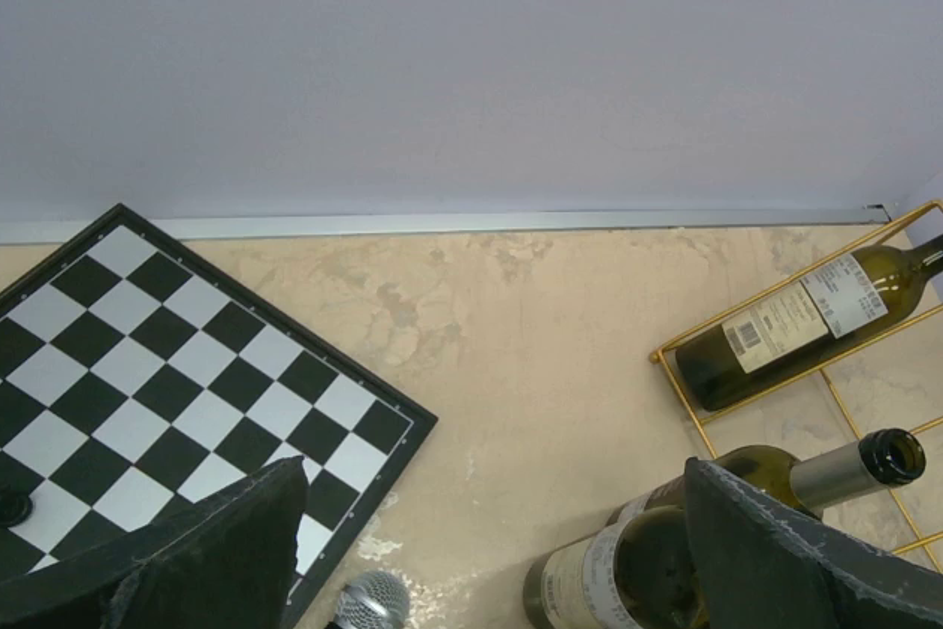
Along the approach direction, how far is the microphone at x=371, y=613 past the fingertips? Reply in plain English.
Around 8.1 cm to go.
Does the microphone at x=371, y=613 lie left or right of the jaws? Reply in plain English.
Left, judging by the image.
